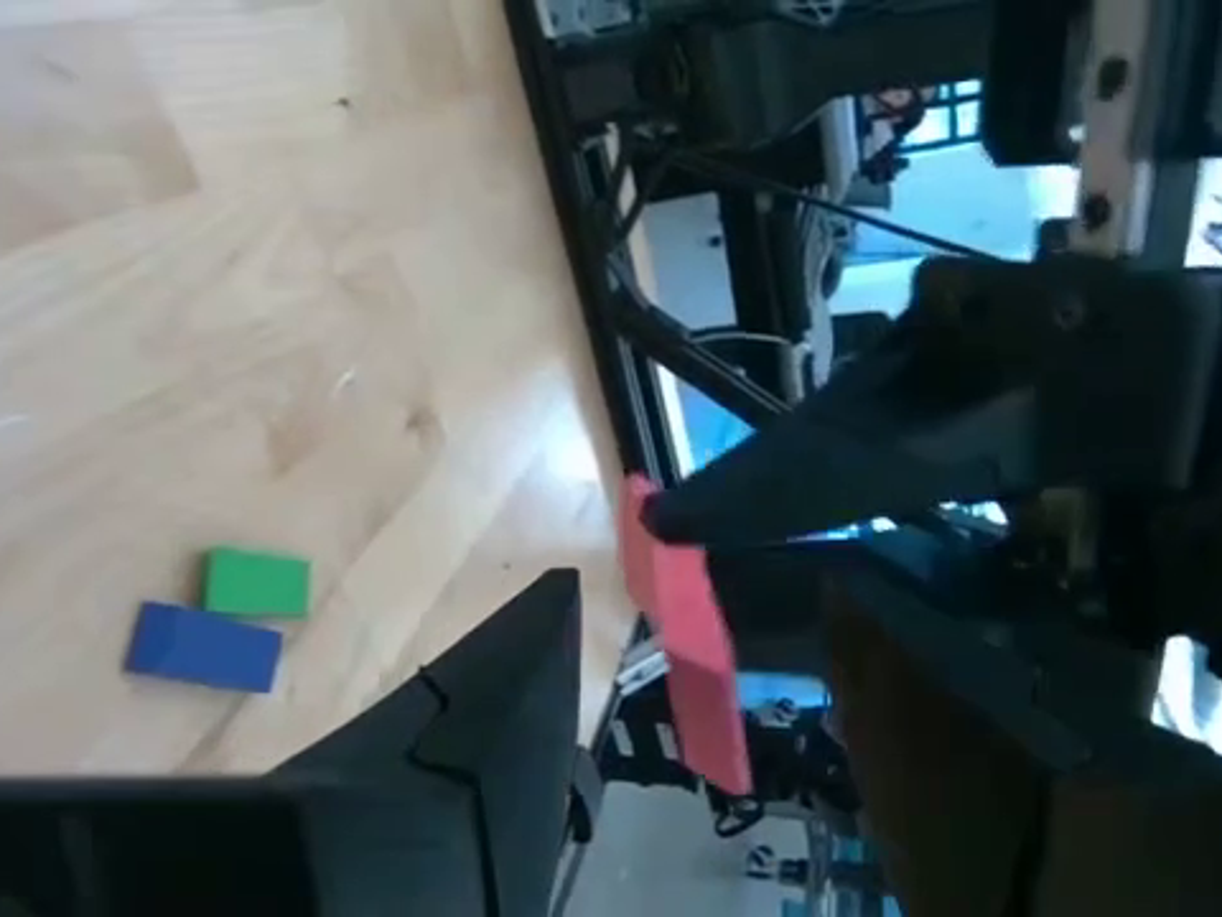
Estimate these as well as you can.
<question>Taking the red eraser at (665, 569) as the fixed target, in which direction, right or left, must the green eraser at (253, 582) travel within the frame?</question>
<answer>Right.</answer>
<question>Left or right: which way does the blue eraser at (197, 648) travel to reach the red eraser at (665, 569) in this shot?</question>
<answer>Right.</answer>
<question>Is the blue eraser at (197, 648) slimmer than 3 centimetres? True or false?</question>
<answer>True.</answer>
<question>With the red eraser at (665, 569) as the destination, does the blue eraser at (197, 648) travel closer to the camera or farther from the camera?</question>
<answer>Closer.</answer>
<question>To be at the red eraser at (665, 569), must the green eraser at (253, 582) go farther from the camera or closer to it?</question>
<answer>Closer.</answer>
